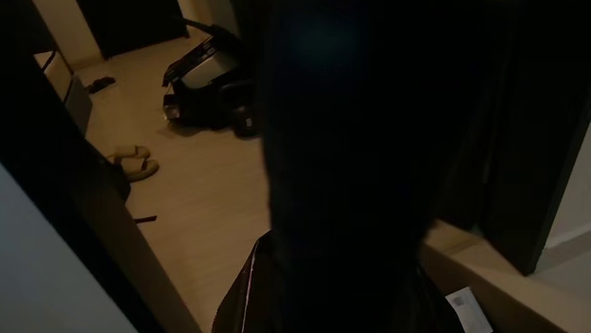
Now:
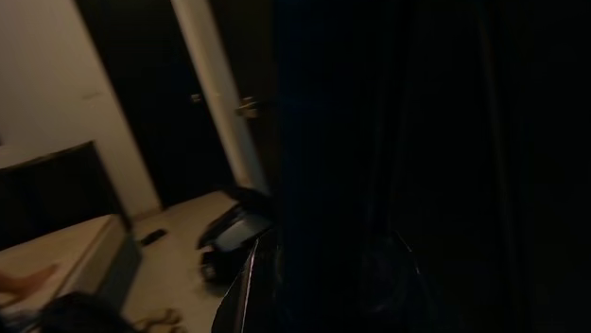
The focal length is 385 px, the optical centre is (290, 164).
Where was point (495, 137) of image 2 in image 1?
out of view
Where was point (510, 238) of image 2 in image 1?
[522, 36]
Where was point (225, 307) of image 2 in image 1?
on the gripper
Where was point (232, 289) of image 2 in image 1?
on the gripper
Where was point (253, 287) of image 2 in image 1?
on the gripper
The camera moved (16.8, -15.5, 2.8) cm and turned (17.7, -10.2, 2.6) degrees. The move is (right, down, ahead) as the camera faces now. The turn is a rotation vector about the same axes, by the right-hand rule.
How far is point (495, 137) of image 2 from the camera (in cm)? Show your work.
Match in image 1: out of view, so can't triangulate
Depth by eye ≈ 53.4 cm
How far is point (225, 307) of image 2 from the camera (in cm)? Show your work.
Match in image 1: it moves with the camera, so can't triangulate
Depth by eye ≈ 7.3 cm
